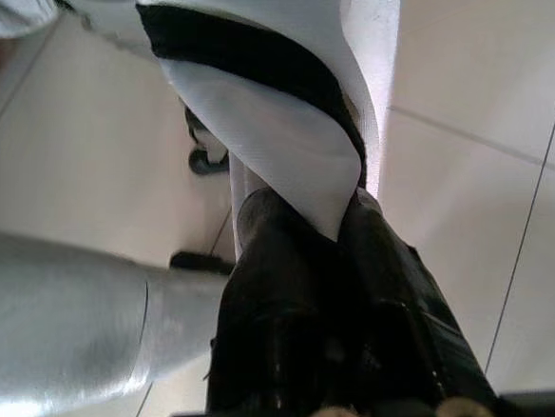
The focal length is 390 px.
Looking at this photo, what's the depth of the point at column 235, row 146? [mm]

It's about 66 mm away.

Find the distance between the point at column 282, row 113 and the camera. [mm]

It's about 65 mm away.

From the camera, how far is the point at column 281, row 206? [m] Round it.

It's roughly 0.07 m from the lens.

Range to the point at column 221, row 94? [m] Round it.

I'd estimate 0.06 m.

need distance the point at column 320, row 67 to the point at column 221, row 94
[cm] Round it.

~2 cm

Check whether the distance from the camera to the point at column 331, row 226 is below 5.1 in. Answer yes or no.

yes

